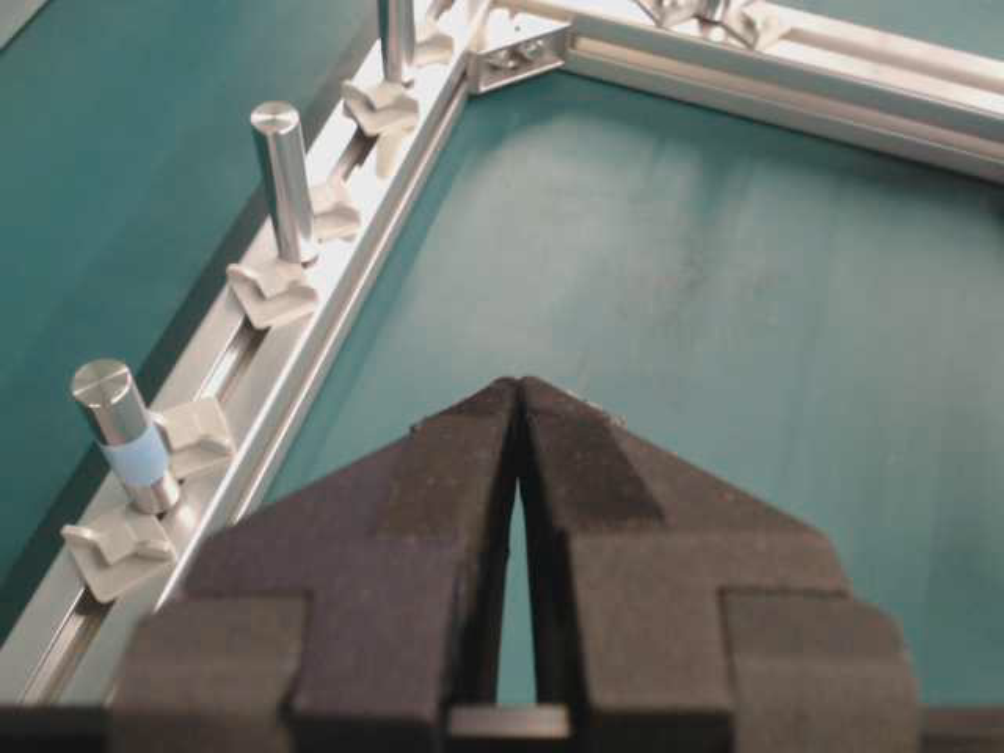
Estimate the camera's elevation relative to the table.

0.256 m

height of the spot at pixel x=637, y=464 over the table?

0.178 m

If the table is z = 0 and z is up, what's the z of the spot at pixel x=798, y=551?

0.193 m

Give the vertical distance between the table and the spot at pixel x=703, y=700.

0.199 m

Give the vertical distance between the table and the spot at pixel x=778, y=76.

0.021 m

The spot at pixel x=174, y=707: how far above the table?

0.197 m

